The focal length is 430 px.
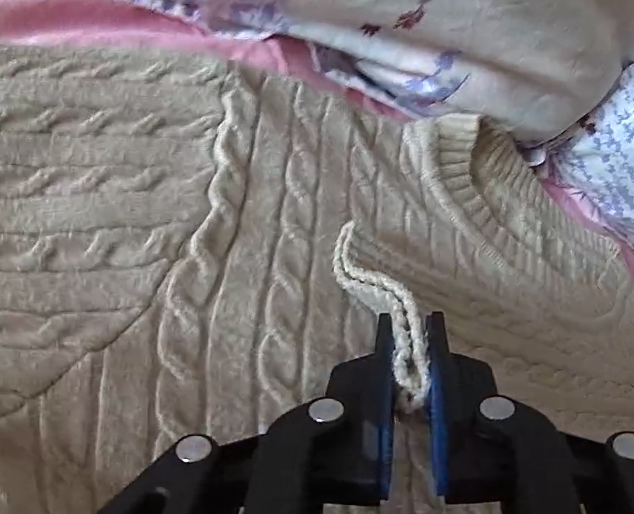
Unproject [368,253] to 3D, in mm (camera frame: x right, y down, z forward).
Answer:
(19, -1, 157)

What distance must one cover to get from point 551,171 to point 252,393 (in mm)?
264

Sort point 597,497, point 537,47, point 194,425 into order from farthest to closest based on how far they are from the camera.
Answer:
point 537,47
point 194,425
point 597,497

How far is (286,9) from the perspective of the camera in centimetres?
15.5

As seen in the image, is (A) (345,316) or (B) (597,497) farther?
(A) (345,316)

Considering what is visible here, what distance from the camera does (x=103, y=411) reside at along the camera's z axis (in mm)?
93

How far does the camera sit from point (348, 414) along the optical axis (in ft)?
0.271

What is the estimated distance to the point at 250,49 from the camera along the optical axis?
0.560 feet

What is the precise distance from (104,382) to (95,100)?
9.2 centimetres

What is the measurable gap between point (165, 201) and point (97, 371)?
0.055 meters

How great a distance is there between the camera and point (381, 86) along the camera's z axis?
196 millimetres

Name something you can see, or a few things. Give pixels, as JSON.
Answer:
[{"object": "beige cable-knit sweater", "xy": [85, 255]}]

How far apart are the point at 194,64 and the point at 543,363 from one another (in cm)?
20.5

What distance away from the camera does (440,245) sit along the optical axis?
7.08 inches

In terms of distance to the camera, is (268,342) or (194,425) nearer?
(194,425)

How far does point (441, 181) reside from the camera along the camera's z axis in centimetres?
19.5

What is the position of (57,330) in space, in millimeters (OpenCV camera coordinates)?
(-68, 20, 96)

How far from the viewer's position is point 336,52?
193 mm
